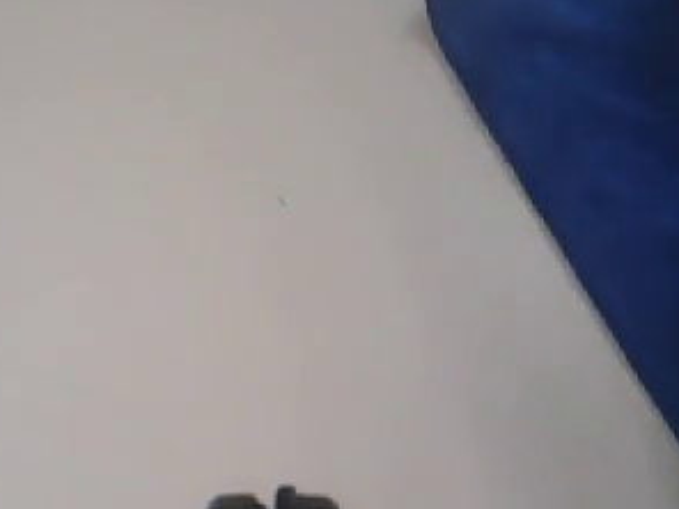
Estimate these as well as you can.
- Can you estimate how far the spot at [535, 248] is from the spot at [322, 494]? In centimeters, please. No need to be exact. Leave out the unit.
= 14
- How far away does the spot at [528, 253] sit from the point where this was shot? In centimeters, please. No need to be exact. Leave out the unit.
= 48
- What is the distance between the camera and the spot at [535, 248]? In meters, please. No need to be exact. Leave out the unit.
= 0.48
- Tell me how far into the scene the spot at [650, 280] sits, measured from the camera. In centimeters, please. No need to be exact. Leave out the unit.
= 47
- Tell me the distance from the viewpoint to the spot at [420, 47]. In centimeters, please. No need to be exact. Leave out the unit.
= 55
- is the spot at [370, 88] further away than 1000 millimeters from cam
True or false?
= false
